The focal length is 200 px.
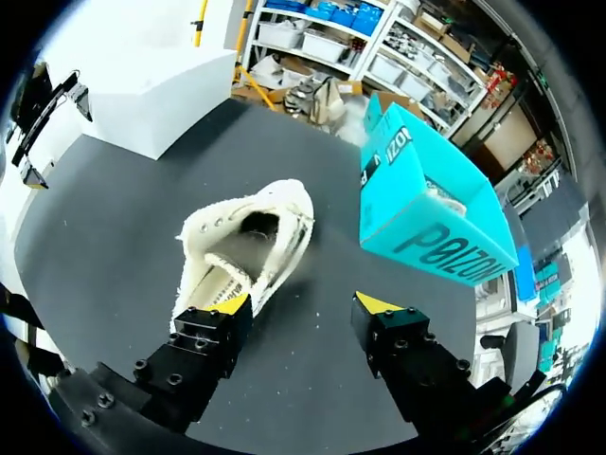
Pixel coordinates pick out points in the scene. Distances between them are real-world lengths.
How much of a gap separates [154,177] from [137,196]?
0.046m

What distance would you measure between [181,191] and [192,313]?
0.265 metres

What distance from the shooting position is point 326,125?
5.203ft

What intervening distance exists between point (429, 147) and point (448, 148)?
56 millimetres

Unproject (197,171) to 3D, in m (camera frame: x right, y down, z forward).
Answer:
(-0.183, -0.093, 0.301)

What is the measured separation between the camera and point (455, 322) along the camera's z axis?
12.06 inches

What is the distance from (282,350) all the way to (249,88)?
7.362 feet

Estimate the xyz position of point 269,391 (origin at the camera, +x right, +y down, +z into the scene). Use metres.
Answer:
(-0.042, 0.203, 0.181)

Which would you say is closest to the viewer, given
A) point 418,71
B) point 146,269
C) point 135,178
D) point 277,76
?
point 146,269

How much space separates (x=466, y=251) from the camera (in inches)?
10.19

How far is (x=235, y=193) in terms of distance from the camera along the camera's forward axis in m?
0.303

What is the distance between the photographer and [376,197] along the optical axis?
12.33 inches

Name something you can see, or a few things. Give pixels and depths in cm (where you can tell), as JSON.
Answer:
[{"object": "bare table", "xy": [115, 218]}, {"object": "teal shoebox", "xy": [426, 218], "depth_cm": 22.7}, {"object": "white shoe", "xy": [247, 250]}]

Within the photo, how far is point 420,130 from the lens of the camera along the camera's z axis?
1.233ft

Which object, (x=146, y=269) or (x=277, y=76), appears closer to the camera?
(x=146, y=269)

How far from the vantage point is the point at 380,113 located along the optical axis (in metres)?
1.258

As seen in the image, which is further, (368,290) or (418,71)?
(418,71)

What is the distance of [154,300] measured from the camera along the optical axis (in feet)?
0.624
